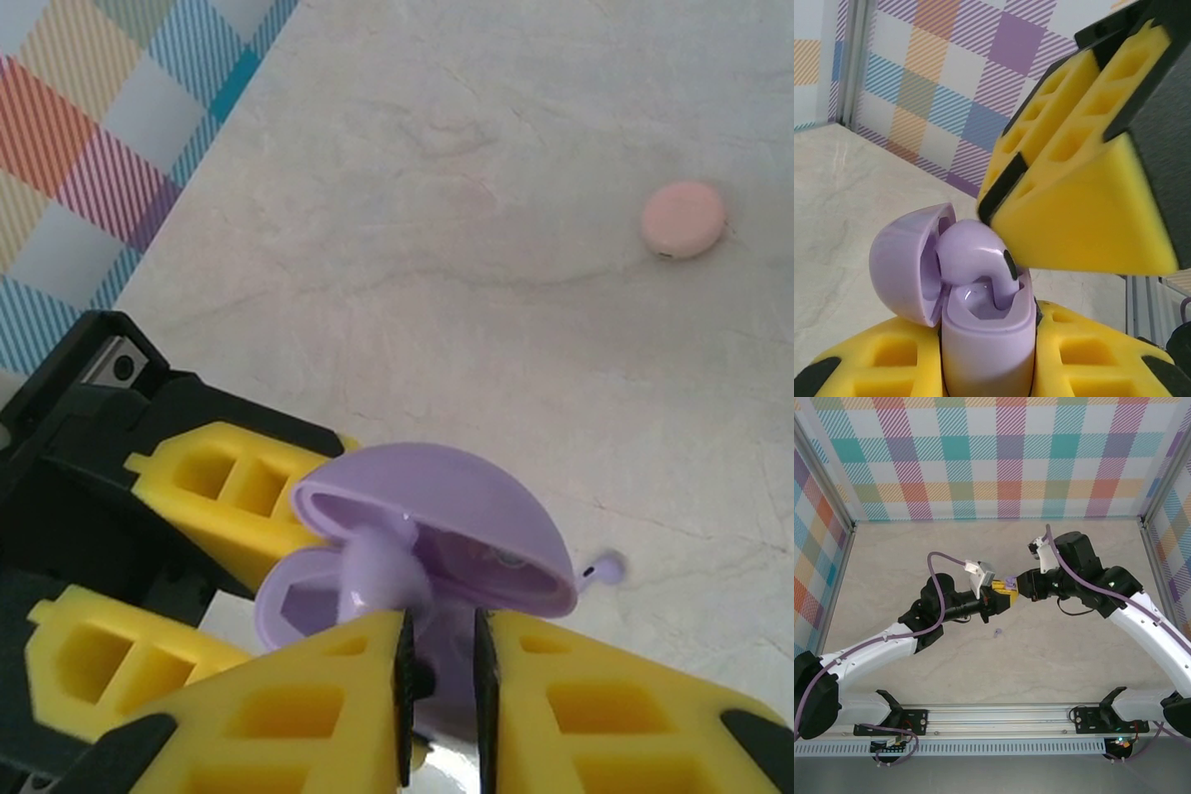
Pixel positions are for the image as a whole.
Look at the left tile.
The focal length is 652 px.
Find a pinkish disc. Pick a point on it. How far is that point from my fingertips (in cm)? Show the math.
Where the fingertips would meet: at (442, 644), depth: about 9.3 cm
Pinkish disc: at (684, 220), depth: about 39.4 cm
Forward = object depth - fingertip depth = 39.4 - 9.3 = 30.1 cm
Right of the fingertips: about 15.2 cm
Down from the fingertips: about -14.4 cm
Straight-line distance = sqrt(forward^2 + right^2 + down^2) = sqrt(30.1^2 + 15.2^2 + (-14.4)^2) = 36.7 cm
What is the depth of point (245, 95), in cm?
67.4
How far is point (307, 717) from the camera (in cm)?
7.0
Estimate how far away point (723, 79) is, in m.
0.43
